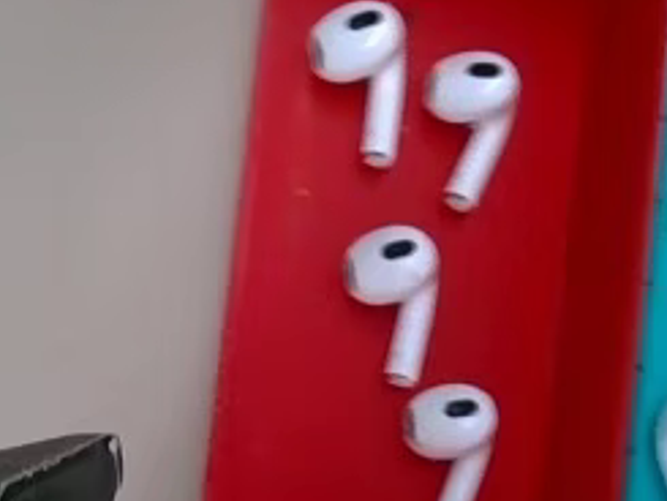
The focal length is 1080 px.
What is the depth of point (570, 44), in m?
0.231
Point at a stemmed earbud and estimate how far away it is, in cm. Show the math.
Pixel: (396, 260)
Edges: (392, 227), (392, 382)
Size in pixels = 382 - 227 = 155 px
Real size ≈ 3.1 cm
Depth = focal length · real size / size in pixels = 1080 · 3.1 / 155 = 21.6 cm
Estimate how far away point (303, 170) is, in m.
0.216
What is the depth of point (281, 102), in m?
0.215
